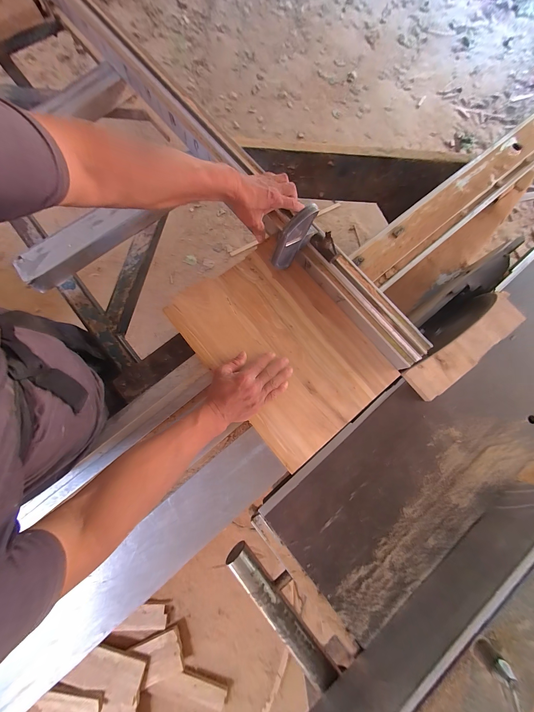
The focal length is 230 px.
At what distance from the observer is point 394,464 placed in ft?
1.491

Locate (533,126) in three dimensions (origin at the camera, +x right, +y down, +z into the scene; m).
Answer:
(0.831, -0.716, 0.715)

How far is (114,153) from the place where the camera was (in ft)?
0.880

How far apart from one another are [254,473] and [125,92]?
1.078 metres

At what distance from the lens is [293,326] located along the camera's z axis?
48.7 centimetres

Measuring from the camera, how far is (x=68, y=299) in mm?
552

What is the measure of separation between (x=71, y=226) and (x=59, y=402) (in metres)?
0.467

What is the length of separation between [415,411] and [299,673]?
1.441 metres

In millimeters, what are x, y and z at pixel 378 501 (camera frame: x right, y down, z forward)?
(215, 280, 442)

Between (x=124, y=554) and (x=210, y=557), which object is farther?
(x=210, y=557)

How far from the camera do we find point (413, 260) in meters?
0.622

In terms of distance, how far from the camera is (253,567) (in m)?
0.450

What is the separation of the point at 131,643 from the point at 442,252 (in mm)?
2014

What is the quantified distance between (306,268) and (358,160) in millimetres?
892

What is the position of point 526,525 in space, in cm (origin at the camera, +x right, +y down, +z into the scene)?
(43.5, 28.5, 38.5)

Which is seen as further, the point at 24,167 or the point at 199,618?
the point at 199,618

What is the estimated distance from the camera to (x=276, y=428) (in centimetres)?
44.5

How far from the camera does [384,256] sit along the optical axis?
0.620 m

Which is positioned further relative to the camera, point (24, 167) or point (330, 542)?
point (330, 542)

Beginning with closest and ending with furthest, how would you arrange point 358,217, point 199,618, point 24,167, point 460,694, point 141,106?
point 24,167
point 460,694
point 141,106
point 199,618
point 358,217

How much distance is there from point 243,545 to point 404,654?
11.68 inches

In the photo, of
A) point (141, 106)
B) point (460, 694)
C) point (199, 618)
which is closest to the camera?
point (460, 694)

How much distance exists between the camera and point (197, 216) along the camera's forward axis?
5.135ft
